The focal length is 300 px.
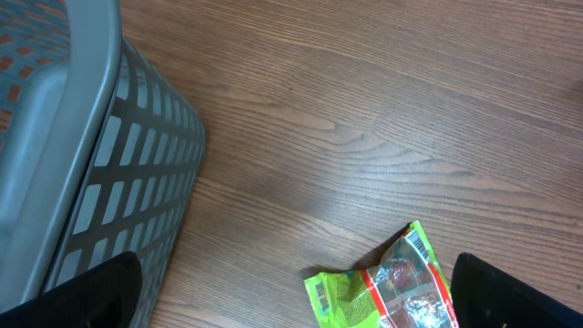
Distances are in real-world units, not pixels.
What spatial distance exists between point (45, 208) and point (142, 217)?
125 millimetres

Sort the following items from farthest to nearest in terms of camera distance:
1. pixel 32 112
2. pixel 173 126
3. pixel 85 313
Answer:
pixel 32 112 > pixel 173 126 > pixel 85 313

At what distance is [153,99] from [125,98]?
0.118ft

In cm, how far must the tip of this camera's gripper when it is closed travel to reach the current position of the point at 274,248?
30.0

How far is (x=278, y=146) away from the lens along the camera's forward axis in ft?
1.271

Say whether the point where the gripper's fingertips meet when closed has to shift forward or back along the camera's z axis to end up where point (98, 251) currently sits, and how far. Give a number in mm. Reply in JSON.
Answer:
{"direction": "forward", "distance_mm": 76}

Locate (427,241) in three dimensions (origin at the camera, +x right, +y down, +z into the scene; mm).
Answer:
(170, 97, 372)

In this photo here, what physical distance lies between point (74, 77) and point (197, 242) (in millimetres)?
316

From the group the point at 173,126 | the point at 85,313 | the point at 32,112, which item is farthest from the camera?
the point at 32,112

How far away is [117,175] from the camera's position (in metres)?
0.169

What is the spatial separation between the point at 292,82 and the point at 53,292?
1.164 ft

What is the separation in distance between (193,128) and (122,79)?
0.488ft

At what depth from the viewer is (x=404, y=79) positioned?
1.257 ft

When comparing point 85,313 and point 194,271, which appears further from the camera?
point 194,271

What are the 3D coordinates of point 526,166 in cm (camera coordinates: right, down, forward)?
(29.8, 0.1, 37.4)

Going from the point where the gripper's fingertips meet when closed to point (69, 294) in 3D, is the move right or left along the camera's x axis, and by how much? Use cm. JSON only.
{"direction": "left", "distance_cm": 5.0}

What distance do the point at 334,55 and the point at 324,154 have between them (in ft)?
0.431

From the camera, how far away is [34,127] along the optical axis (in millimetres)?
364

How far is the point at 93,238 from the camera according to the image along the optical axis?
0.162 meters

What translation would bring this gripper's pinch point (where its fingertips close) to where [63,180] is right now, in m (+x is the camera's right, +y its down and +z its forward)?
(-0.082, -0.028, 0.011)

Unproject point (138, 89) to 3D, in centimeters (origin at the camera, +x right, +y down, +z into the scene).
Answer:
(-8.8, -4.3, 16.7)

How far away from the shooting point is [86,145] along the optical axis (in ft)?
0.350

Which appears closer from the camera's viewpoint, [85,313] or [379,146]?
[85,313]

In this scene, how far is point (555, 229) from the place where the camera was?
371mm

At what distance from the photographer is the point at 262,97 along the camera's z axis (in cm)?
39.0

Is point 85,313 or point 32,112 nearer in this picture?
point 85,313

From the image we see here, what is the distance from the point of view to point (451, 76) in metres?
0.381
